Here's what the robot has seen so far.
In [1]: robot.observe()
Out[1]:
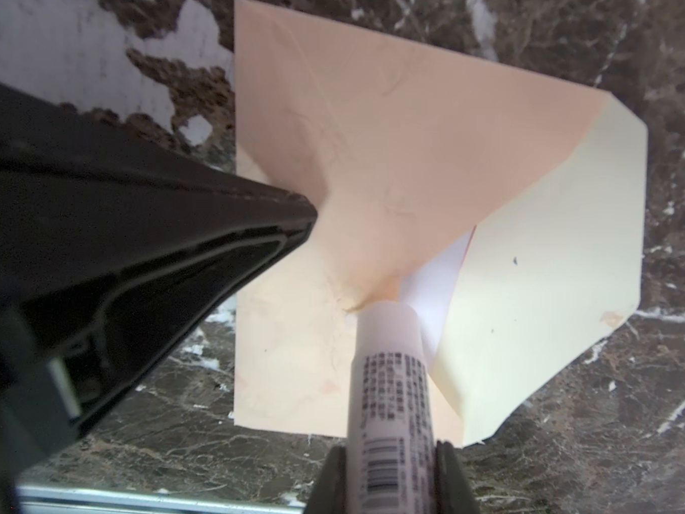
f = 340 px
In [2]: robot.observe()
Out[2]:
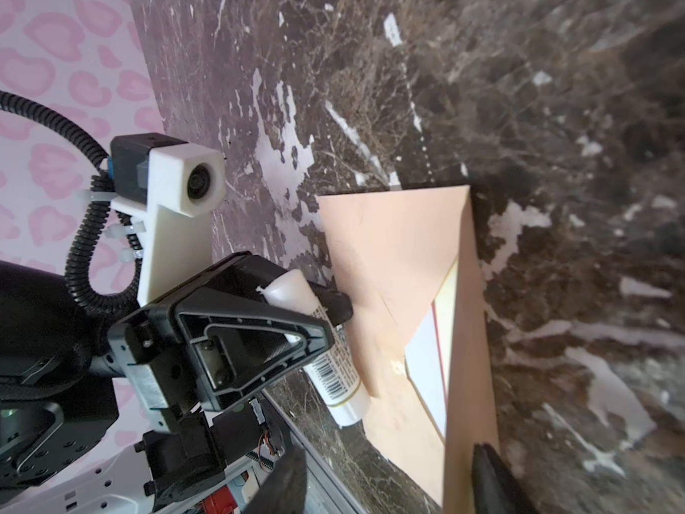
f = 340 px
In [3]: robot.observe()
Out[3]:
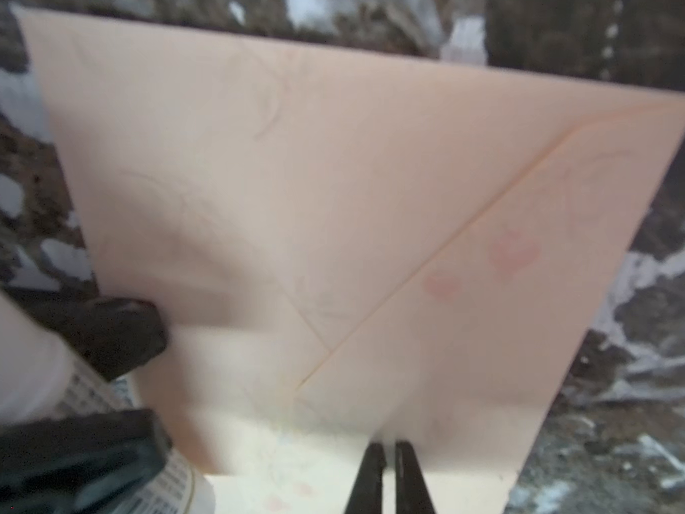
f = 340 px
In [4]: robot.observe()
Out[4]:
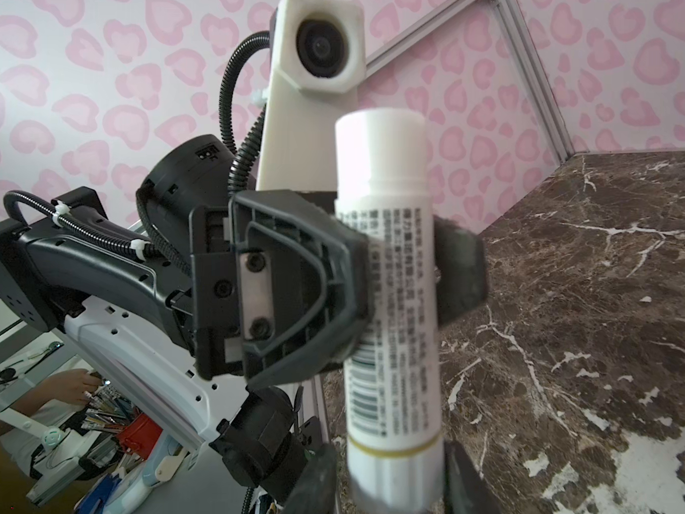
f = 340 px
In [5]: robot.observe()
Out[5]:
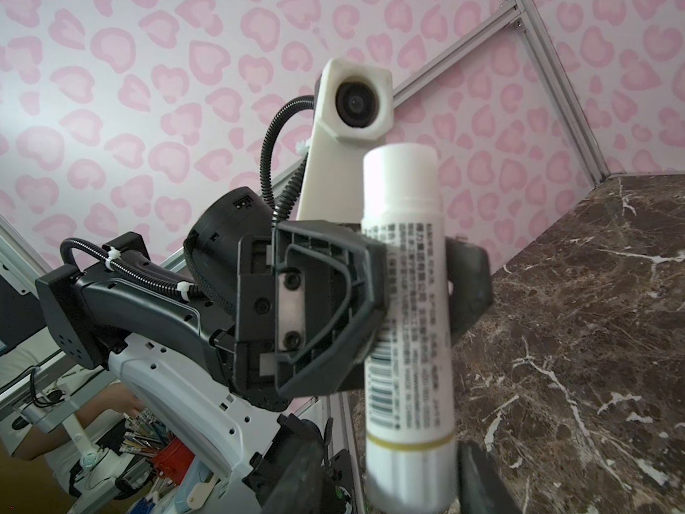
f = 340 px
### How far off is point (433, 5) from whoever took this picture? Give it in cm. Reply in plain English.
65.4 centimetres, roughly.

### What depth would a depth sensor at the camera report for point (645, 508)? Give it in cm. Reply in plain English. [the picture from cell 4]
Point (645, 508) sits about 22.8 centimetres away.

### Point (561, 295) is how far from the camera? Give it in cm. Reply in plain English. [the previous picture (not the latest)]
Roughly 42.4 centimetres from the viewpoint.

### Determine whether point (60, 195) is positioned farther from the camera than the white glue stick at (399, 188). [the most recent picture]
Yes.

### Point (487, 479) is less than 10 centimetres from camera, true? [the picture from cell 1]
No.

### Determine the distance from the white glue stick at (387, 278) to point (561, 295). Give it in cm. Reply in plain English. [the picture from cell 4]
roughly 45.2 centimetres

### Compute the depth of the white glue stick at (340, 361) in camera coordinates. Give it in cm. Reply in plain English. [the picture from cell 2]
Maybe 19.7 centimetres.

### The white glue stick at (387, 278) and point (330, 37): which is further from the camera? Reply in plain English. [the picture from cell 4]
It would be point (330, 37).

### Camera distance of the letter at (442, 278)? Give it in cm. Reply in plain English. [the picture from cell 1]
The camera is 13.4 centimetres from the letter at (442, 278).

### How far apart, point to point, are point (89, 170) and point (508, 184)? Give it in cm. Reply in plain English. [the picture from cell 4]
~84.7 centimetres

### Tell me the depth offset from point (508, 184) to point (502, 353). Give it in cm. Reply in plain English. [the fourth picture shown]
That's about -34.5 centimetres.

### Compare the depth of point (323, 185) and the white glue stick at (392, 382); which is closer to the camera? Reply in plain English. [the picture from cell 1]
The white glue stick at (392, 382) is nearer the lens.

